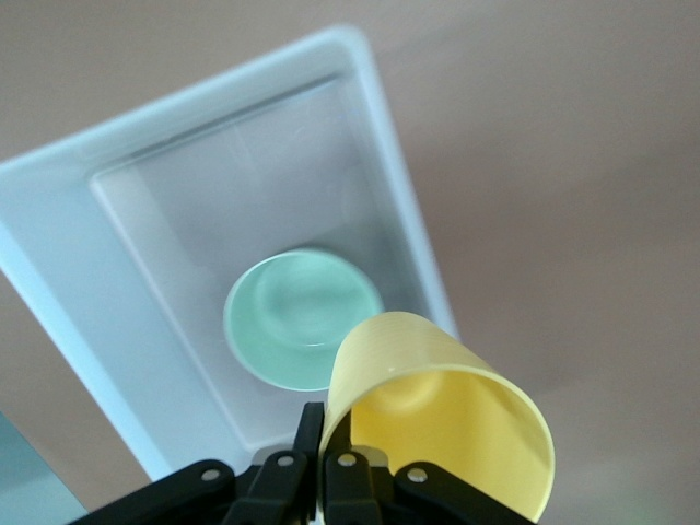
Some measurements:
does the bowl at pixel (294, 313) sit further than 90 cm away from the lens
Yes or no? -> no
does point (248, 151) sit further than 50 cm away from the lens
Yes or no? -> no
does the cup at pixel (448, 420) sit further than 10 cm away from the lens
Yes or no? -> yes
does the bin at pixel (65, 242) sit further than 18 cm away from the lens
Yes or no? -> yes
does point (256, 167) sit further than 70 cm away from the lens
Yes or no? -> no
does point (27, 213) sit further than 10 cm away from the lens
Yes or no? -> yes
